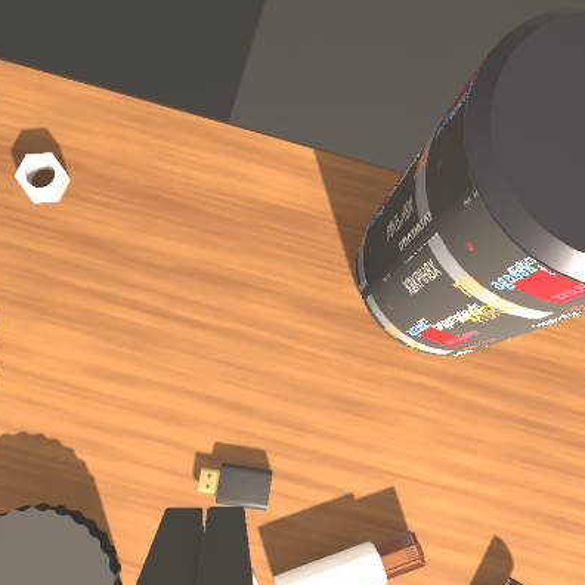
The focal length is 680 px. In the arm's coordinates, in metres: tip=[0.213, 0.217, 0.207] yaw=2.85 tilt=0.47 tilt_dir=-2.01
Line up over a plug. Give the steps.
Plug: pixel (238, 485)
Where the gripper would land: (210, 490)
Gap right in the picture ~ 0.010 m
Gap up in the picture ~ 0.002 m
Picture right, in the arm's axes = (cos(yaw), sin(yaw)) = (cos(2.85), sin(2.85)) = (-0.958, 0.287)
Picture up, in the arm's axes = (-sin(yaw), cos(yaw)) = (-0.287, -0.958)
Move = gap right * picture right + gap up * picture up = 0.010 * (-0.958, 0.287) + 0.002 * (-0.287, -0.958) = (-0.010, 0.001) m
New position = tip + move = (0.213, 0.217) + (-0.010, 0.001) = (0.203, 0.218) m
Length of the move = sqrt((-0.010)**2 + 0.001**2) = 0.010 m
Lined up before moving (within 0.02 m)? 0.010 < 0.02, so yes
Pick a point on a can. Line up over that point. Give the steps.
Can: pixel (557, 183)
Where the gripper would land: (210, 490)
Gap right in the picture ~ 0.072 m
Gap up in the picture ~ 0.069 m
Picture right, in the arm's axes = (cos(yaw), sin(yaw)) = (cos(2.85), sin(2.85)) = (-0.958, 0.287)
Picture up, in the arm's axes = (-sin(yaw), cos(yaw)) = (-0.287, -0.958)
Move = gap right * picture right + gap up * picture up = 0.072 * (-0.958, 0.287) + 0.069 * (-0.287, -0.958) = (-0.089, -0.045) m
New position = tip + move = (0.213, 0.217) + (-0.089, -0.045) = (0.124, 0.172) m
Length of the move = sqrt((-0.089)**2 + (-0.045)**2) = 0.100 m
Lined up before moving (within 0.02 m)? 0.100 >= 0.02, so no
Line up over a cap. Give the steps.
Cap: pixel (28, 579)
Where the gripper would land: (210, 490)
Gap right in the picture ~ -0.058 m
Gap up in the picture ~ -0.026 m
Picture right, in the arm's axes = (cos(yaw), sin(yaw)) = (cos(2.85), sin(2.85)) = (-0.958, 0.287)
Picture up, in the arm's axes = (-sin(yaw), cos(yaw)) = (-0.287, -0.958)
Move = gap right * picture right + gap up * picture up = -0.058 * (-0.958, 0.287) + (-0.026) * (-0.287, -0.958) = (0.063, 0.008) m
New position = tip + move = (0.213, 0.217) + (0.063, 0.008) = (0.276, 0.225) m
Length of the move = sqrt(0.063**2 + 0.008**2) = 0.064 m
Lined up before moving (within 0.02 m)? 0.064 >= 0.02, so no
